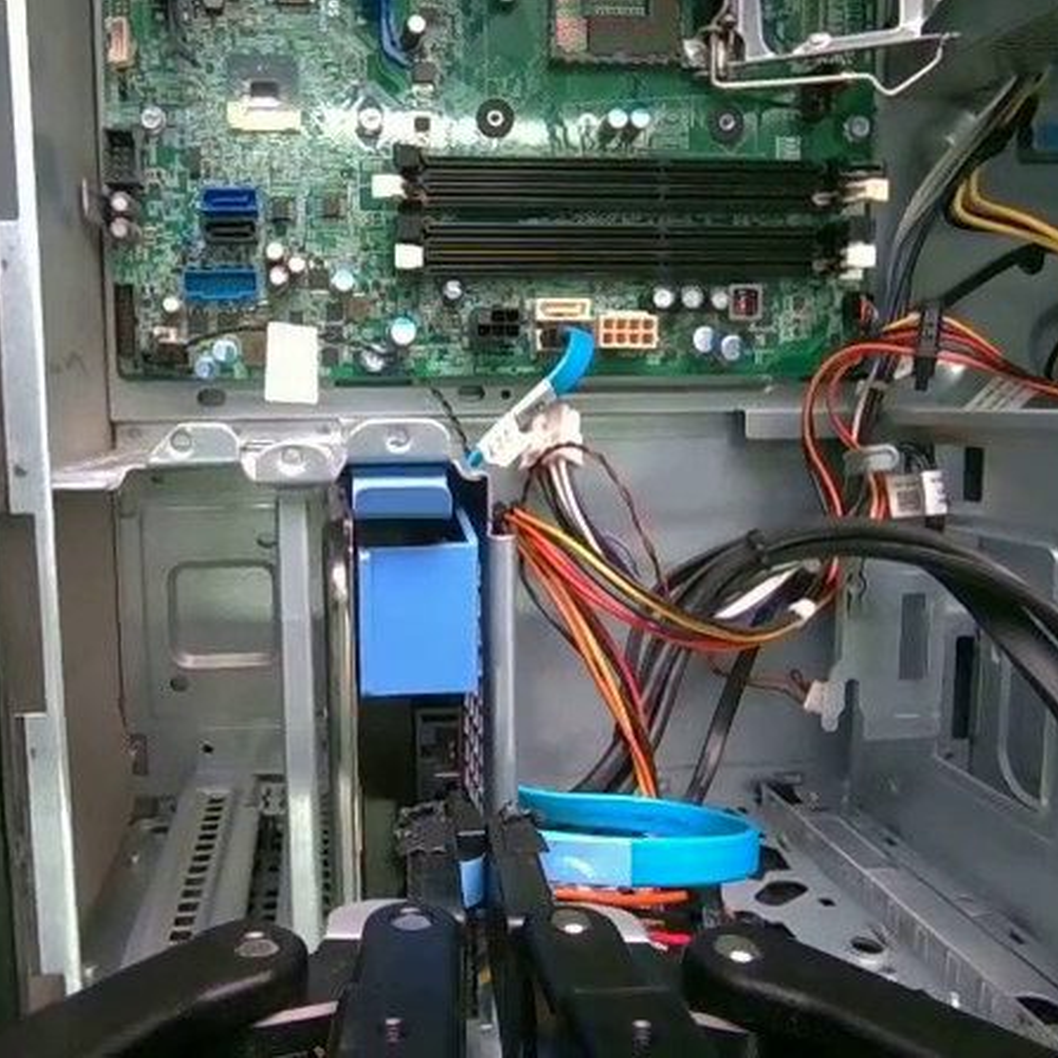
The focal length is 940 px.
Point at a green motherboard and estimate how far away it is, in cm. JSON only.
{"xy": [443, 145], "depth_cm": 29.6}
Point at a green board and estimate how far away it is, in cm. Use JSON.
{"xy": [181, 69], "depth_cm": 28.8}
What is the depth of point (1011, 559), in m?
0.250
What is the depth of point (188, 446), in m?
0.159
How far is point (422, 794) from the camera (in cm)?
17.3
